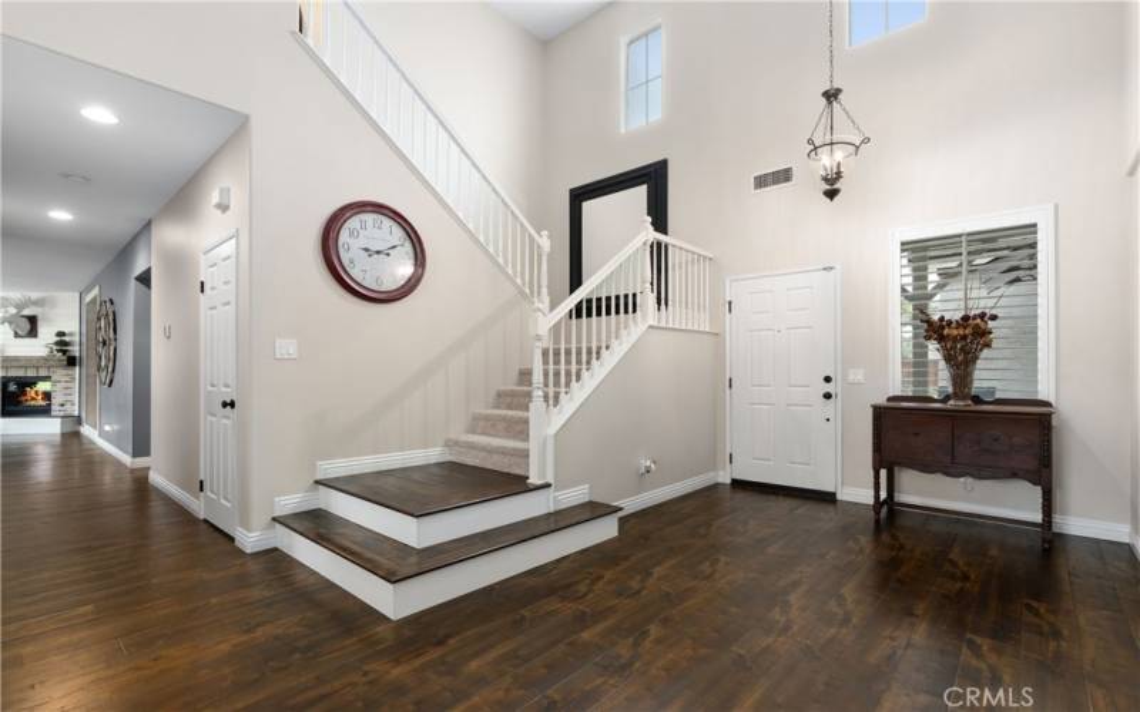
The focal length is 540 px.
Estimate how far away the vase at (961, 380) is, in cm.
388.3
